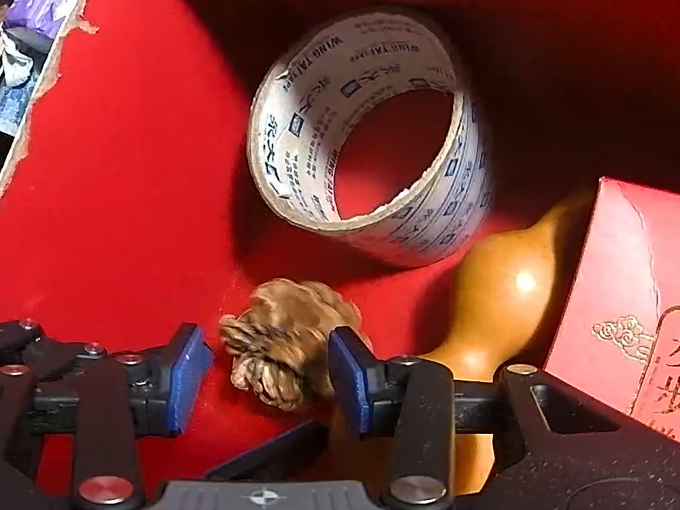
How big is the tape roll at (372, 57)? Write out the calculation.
Real size ≈ 8.4 cm
Opposite edges: (326, 24), (404, 266)
Size in the image = √((404 − 326)² + (266 − 24)²) = 254 px
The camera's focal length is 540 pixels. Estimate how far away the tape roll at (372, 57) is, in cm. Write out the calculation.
Distance from the camera = focal length × real size ÷ size in the image = 540 × 8.4 ÷ 254 = 17.9 cm
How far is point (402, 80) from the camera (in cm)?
19.6
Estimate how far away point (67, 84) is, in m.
0.15
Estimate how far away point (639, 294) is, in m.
0.10
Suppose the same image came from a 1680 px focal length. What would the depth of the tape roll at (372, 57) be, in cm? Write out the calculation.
Distance from the camera = focal length × real size ÷ size in the image = 1680 × 8.4 ÷ 254 = 55.6 cm
